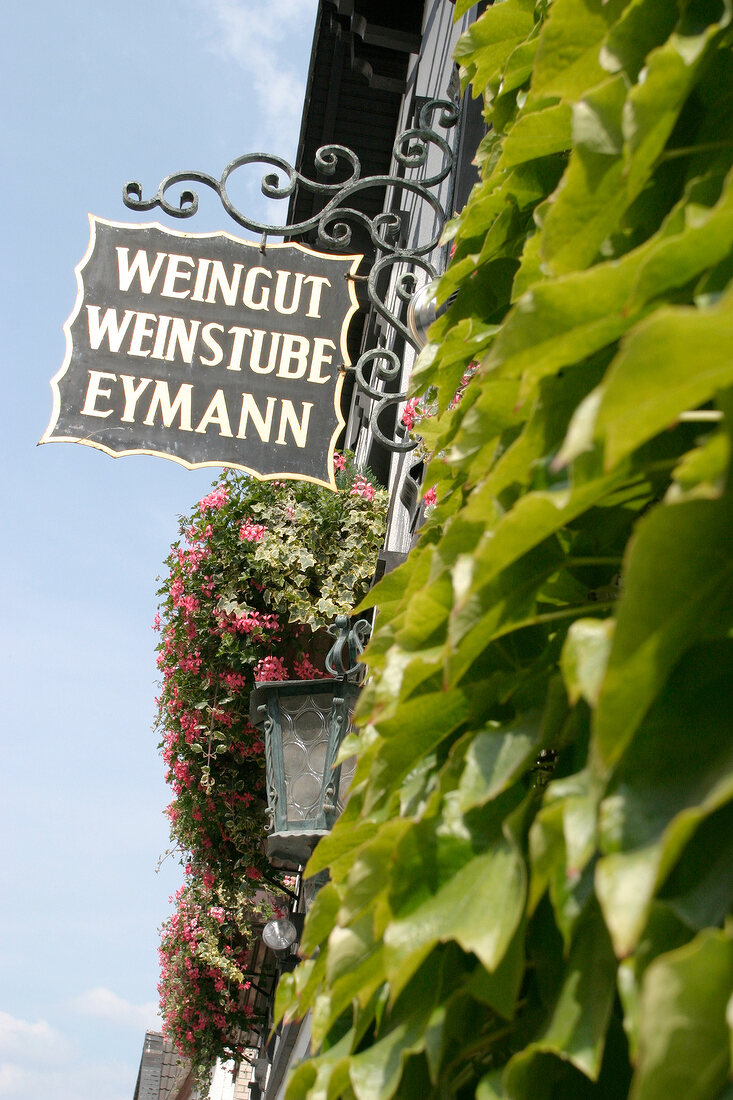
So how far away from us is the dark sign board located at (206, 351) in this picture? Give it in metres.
3.803 metres
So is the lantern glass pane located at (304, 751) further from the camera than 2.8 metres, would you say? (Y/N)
Y
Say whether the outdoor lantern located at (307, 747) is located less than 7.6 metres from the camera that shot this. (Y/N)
Y
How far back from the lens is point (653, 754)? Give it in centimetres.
180.2 centimetres
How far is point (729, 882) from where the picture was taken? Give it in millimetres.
1776 millimetres
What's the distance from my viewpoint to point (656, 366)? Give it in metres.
1.766 metres
